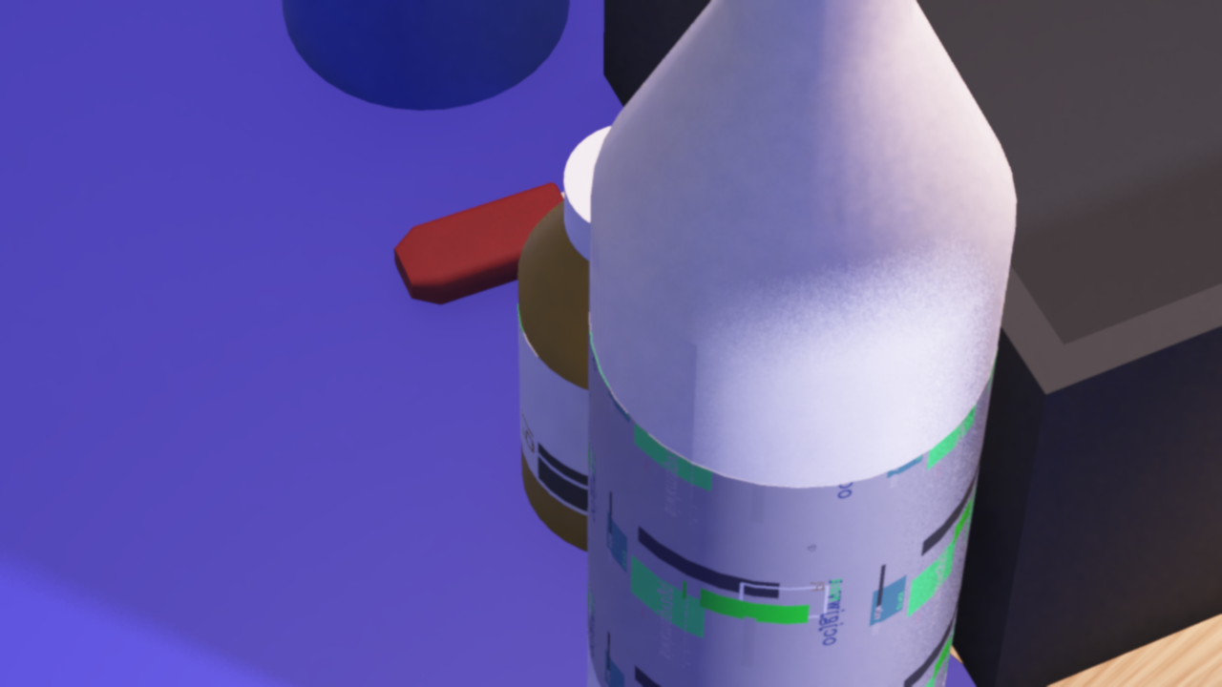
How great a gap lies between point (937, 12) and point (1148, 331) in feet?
0.72

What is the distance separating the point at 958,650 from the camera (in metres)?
0.84

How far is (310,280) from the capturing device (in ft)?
2.94

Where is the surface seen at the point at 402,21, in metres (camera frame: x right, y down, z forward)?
(-0.050, -0.077, 0.902)

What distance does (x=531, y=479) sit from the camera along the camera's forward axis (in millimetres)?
851

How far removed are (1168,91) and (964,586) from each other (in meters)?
0.17

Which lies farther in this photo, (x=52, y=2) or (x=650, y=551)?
(x=52, y=2)

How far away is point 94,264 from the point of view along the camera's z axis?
900 millimetres

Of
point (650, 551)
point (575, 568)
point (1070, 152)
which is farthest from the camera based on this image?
point (1070, 152)

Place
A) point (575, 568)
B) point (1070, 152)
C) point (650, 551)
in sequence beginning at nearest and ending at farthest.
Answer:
point (650, 551) < point (575, 568) < point (1070, 152)

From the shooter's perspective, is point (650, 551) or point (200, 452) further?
point (200, 452)

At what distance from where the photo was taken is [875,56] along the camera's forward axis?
625mm

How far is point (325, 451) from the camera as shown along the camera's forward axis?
2.850ft

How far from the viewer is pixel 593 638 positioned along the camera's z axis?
78.0cm

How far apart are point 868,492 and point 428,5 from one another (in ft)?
0.82

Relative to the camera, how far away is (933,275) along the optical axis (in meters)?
0.65

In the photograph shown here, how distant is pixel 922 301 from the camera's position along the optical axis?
65.4 centimetres

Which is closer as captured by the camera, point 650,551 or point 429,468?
point 650,551

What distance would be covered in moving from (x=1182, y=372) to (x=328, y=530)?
0.686 feet

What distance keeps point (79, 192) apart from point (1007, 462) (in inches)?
10.30

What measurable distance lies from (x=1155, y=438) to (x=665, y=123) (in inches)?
6.46

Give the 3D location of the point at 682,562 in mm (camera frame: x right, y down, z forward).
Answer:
(13, 41, 714)

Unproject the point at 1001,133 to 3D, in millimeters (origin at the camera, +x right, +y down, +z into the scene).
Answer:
(95, -51, 922)
